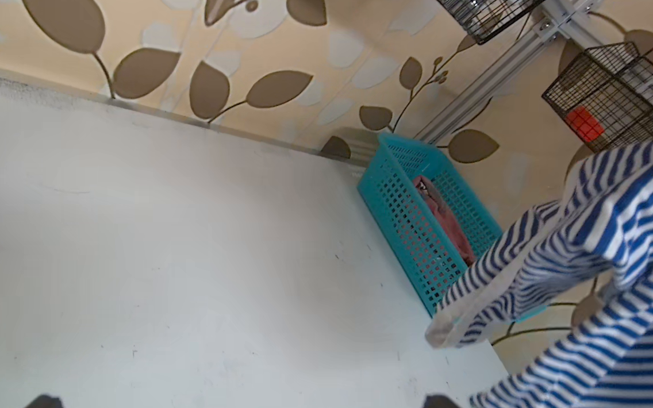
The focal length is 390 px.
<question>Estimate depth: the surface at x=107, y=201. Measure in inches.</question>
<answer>About 15.0 in from the camera.</answer>
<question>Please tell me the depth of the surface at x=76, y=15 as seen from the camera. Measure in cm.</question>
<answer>The depth is 39.8 cm.</answer>
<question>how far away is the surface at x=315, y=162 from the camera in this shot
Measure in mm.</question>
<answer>Close to 751 mm.</answer>
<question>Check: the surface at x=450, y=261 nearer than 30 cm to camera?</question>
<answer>No</answer>
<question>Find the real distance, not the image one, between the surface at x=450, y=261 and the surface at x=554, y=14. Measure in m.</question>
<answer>Somewhere around 0.465 m.</answer>
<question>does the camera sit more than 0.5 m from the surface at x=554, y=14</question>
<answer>Yes</answer>
